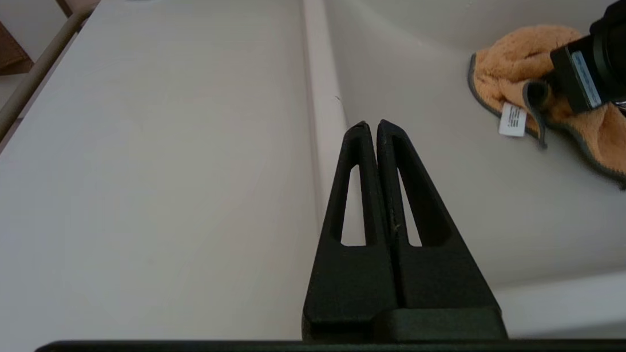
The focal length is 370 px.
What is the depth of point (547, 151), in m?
0.332
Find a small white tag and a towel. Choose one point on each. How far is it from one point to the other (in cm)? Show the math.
Small white tag: at (514, 116), depth: about 34.0 cm
Towel: at (511, 66), depth: about 33.2 cm
Difference across the image: about 4.4 cm
Depth difference = 34.0 - 33.2 = 0.8 cm
Distance = sqrt(difference across the image^2 + depth difference^2) = sqrt(4.4^2 + 0.8^2) = 4.5 cm
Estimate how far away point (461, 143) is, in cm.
33.6
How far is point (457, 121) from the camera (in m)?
0.353
